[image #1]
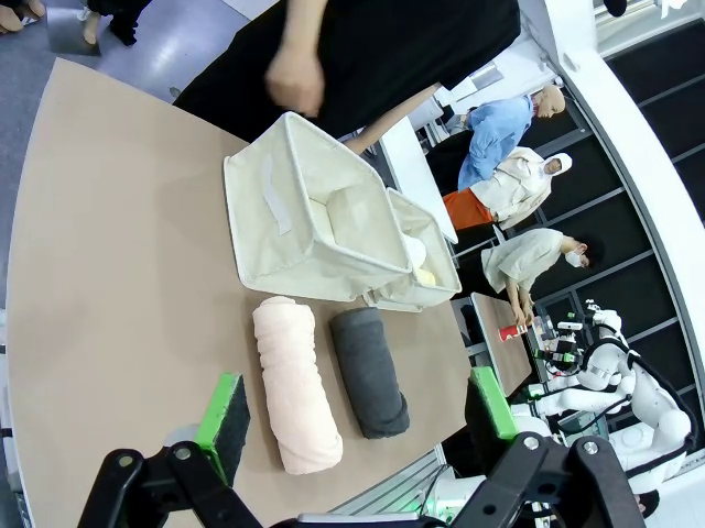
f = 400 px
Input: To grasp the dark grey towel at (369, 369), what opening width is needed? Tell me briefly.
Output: 8.2 centimetres, roughly.
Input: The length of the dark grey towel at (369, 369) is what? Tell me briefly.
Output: It comes to about 20.1 centimetres.
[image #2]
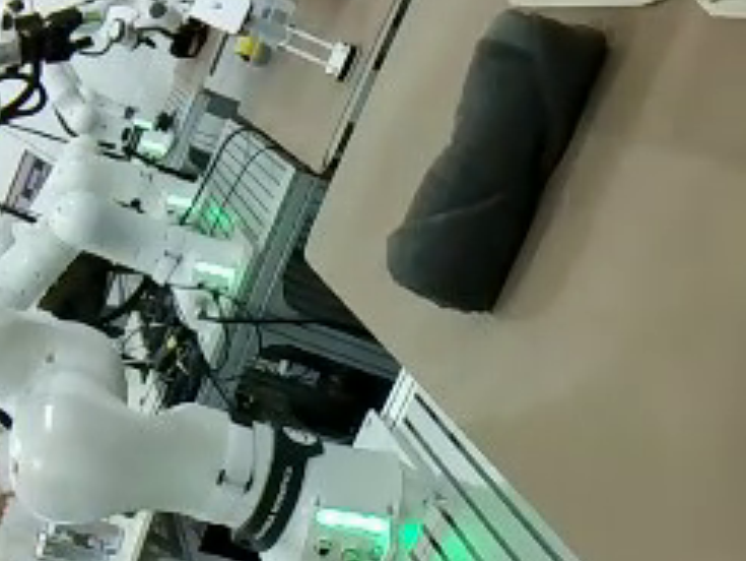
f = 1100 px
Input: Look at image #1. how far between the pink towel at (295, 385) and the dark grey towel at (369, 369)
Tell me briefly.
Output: I'd say 17.3 centimetres.
